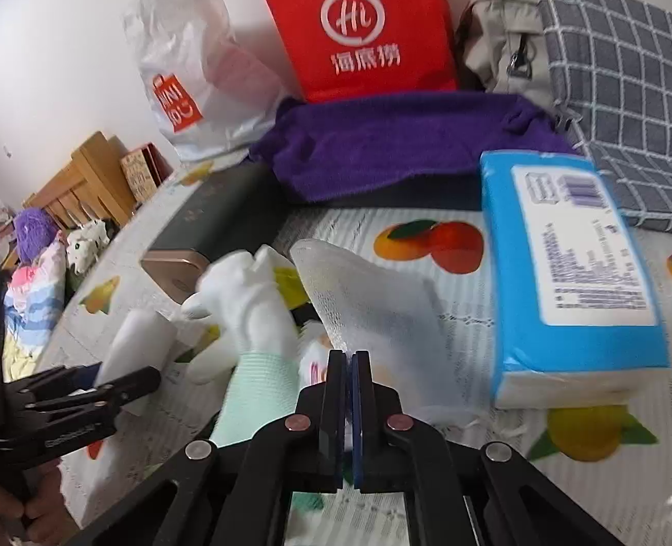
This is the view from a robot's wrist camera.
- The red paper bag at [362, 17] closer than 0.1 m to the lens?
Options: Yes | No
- No
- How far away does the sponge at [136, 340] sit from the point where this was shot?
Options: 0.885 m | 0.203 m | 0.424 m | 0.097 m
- 0.203 m
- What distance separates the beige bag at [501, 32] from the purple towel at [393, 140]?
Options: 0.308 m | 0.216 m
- 0.216 m
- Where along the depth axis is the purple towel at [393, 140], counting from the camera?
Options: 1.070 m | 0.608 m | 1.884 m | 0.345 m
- 0.345 m
